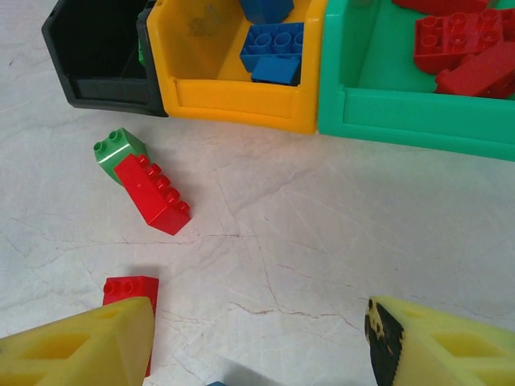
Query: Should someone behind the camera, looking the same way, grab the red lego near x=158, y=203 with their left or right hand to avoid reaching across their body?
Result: left
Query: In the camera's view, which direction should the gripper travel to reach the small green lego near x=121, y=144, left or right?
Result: left
